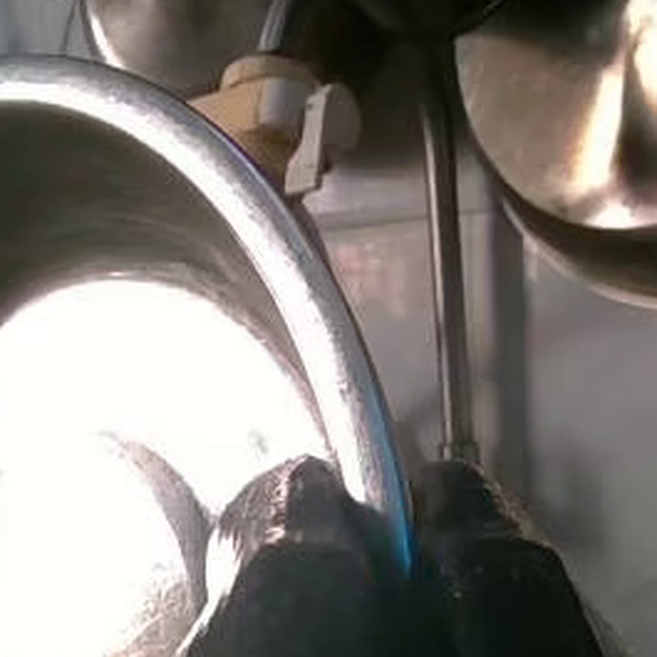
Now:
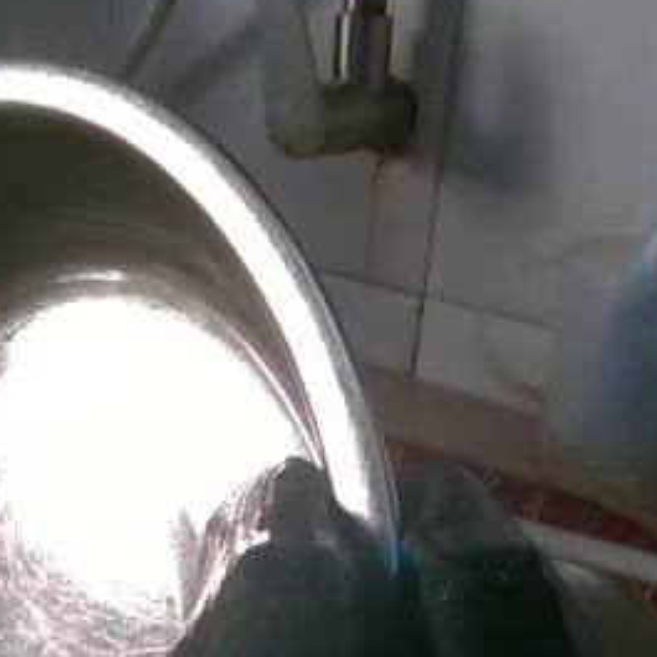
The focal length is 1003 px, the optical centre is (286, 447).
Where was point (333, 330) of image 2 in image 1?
moved
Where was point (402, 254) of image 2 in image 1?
hidden
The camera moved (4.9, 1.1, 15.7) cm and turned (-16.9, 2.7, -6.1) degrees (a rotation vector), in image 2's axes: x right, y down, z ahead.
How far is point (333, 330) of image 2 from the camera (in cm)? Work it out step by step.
Same point in image 1: it moved, so can't triangulate
Estimated depth ≈ 9.2 cm
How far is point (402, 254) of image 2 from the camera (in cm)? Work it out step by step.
Same point in image 1: hidden, so can't triangulate
Estimated depth ≈ 43.9 cm
